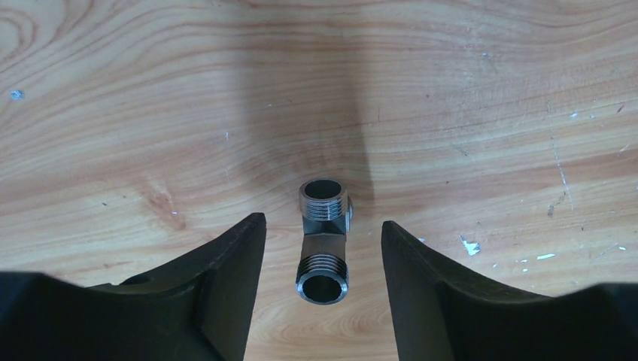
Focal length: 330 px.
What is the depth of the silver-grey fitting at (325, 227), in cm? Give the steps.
Actual size ~ 5.4 cm
Edge pixels: (322, 304), (327, 179)
Size in pixels = sqrt((327 - 322)**2 + (304 - 179)**2) = 125 px
Depth = focal length * actual size / size in pixels = 330 * 5.4 / 125 = 14.3 cm
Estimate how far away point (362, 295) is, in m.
0.203
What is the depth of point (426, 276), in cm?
8.2
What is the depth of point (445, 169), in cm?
15.2
